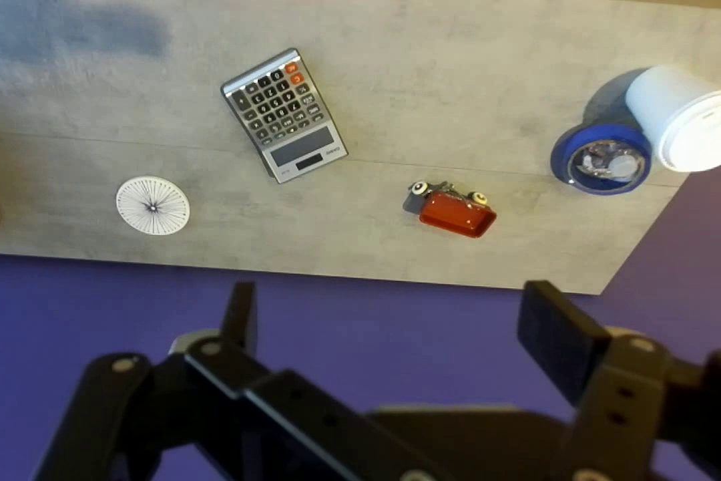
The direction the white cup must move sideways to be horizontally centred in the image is left.
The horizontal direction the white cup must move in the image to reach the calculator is left.
